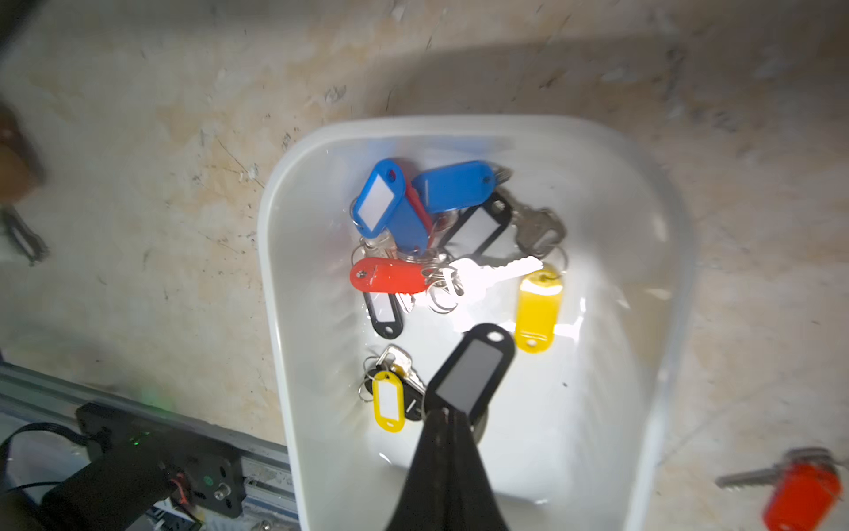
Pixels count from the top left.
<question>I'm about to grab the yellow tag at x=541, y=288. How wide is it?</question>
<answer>about 21 mm</answer>
